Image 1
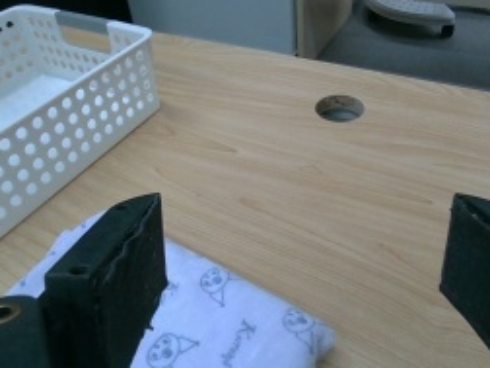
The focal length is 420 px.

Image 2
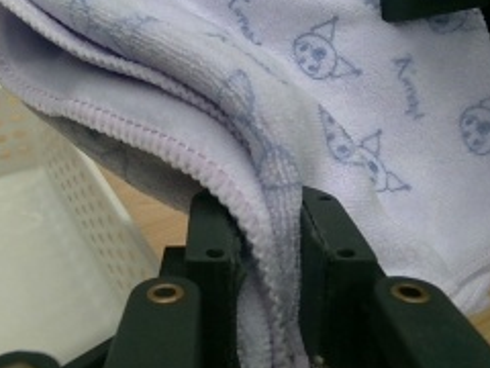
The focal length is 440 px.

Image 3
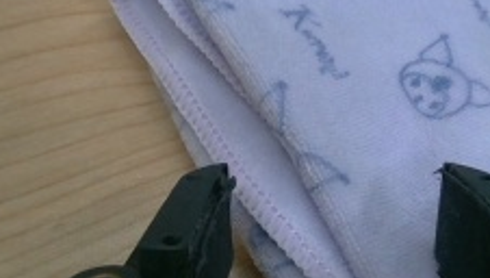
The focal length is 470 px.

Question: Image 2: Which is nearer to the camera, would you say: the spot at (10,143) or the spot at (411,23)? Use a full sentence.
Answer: From the camera's viewpoint, the closer of the spot at (10,143) and the spot at (411,23) is the spot at (411,23).

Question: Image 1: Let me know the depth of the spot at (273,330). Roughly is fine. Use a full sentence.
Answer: From where the picture was taken, the spot at (273,330) is about 230 mm away.

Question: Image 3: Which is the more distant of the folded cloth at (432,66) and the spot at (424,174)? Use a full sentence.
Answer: When the folded cloth at (432,66) and the spot at (424,174) are compared by camera distance, the farther is the folded cloth at (432,66).

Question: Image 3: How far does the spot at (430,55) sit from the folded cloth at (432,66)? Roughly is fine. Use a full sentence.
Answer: The Euclidean distance from the folded cloth at (432,66) to the spot at (430,55) measures 4 mm.

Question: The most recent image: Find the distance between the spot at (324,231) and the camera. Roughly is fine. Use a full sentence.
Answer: The distance from the camera to the spot at (324,231) is 106 mm.

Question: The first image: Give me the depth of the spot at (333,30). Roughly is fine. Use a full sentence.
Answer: The estimated depth of the spot at (333,30) from the camera is 1821 mm.

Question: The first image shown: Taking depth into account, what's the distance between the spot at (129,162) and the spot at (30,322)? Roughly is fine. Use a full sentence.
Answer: As the crow flies, the spot at (129,162) to the spot at (30,322) is 350 mm.

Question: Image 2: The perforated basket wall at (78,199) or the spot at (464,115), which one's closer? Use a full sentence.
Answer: Comparing how far the spot at (464,115) and the perforated basket wall at (78,199) are from the camera, the nearer is the spot at (464,115).

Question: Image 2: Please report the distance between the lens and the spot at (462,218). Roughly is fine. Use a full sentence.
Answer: The spot at (462,218) appears at a camera distance of 185 mm.

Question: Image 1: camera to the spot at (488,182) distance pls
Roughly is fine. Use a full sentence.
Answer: The estimated depth of the spot at (488,182) from the camera is 333 mm.

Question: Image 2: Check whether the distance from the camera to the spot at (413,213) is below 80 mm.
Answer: No

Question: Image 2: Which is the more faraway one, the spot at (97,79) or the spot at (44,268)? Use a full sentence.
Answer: In terms of distance to the camera, between the spot at (97,79) and the spot at (44,268) the larger belongs to the spot at (44,268).

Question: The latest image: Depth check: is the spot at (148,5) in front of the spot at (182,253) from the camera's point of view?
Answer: No

